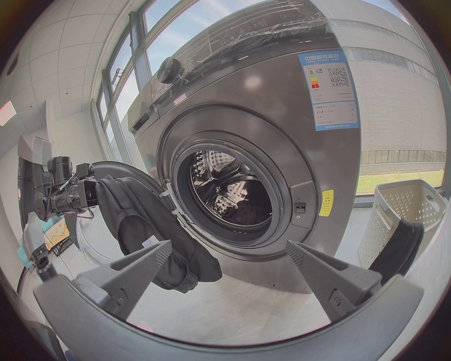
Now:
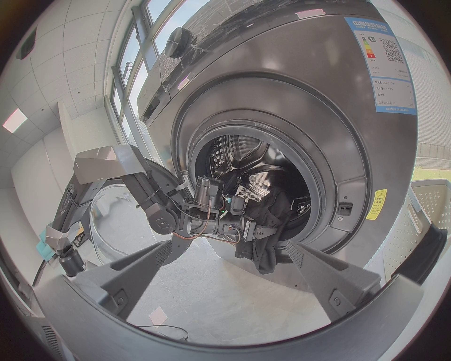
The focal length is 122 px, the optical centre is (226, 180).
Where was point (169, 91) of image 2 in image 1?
[158, 110]
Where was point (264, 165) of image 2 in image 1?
[241, 175]
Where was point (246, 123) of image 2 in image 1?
[218, 142]
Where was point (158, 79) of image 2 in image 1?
[149, 98]
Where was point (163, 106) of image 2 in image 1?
[152, 122]
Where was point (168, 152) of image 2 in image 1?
[151, 161]
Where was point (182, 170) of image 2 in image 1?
[166, 179]
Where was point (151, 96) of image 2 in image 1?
[142, 112]
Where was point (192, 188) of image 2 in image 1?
[174, 196]
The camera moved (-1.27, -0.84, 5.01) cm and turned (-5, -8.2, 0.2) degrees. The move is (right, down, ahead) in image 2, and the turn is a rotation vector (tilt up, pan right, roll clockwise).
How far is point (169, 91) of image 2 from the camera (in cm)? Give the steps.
Same point in image 1: (158, 110)
Lens distortion: too large to triangulate
Estimated depth ≈ 20.2 cm
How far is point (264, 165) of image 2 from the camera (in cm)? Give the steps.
Same point in image 1: (241, 175)
Lens distortion: small
With the camera's turn undone = (241, 175) rotated by (5, 8.2, -0.2) degrees = (259, 164)
Shift in x = 259 - 264 = -5 px, too small to triangulate
Estimated depth ≈ 51.3 cm
